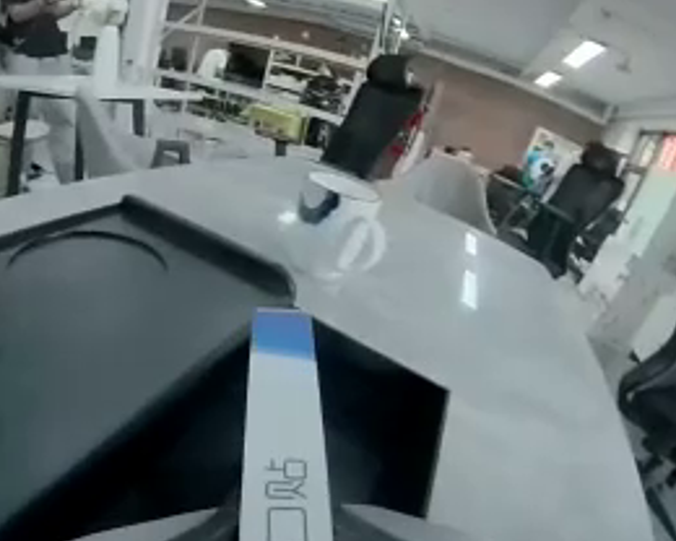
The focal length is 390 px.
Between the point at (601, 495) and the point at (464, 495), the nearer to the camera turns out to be the point at (464, 495).
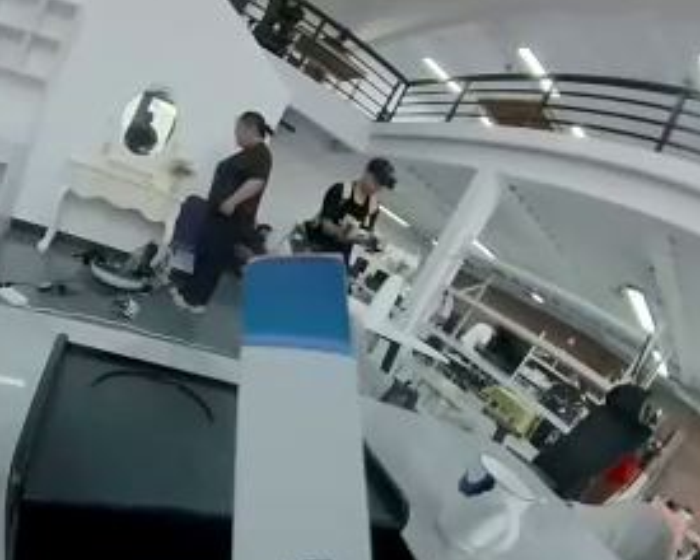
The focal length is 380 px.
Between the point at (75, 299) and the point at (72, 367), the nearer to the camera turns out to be the point at (72, 367).
